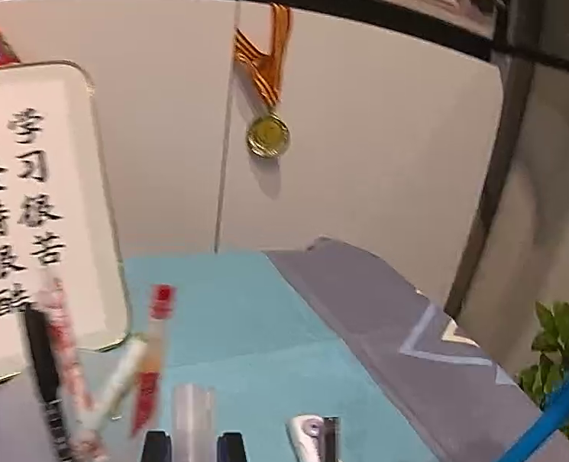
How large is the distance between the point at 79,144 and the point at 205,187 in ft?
1.148

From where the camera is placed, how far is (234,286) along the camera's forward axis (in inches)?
18.63

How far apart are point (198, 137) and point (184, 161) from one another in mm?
40

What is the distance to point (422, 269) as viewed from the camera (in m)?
0.922

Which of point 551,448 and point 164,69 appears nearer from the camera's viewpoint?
point 551,448

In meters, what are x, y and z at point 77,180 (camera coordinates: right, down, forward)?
(-0.156, -0.044, 0.335)

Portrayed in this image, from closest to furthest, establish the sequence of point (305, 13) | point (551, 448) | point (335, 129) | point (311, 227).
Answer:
point (551, 448) < point (305, 13) < point (335, 129) < point (311, 227)

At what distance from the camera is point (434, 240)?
0.905 meters

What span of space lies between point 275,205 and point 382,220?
210 mm

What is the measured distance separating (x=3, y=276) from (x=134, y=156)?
358 mm

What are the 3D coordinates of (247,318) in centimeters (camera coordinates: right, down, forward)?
(-3.3, 8.0, 42.1)

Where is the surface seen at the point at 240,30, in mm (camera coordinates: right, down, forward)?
(-50, -282, 611)

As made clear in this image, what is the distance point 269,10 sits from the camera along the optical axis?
61.5 centimetres

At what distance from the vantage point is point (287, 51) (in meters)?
0.649

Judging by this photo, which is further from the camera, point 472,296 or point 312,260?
point 472,296

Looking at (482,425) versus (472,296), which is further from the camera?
(472,296)

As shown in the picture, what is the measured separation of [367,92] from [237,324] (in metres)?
0.471

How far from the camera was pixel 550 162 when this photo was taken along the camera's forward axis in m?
0.819

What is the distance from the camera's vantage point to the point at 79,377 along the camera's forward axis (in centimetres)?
19.8

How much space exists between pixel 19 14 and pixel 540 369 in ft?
2.701

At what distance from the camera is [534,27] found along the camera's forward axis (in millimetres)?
772

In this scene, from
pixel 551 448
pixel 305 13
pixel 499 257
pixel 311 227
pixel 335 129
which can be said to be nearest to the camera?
pixel 551 448

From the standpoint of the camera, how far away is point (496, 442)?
324mm
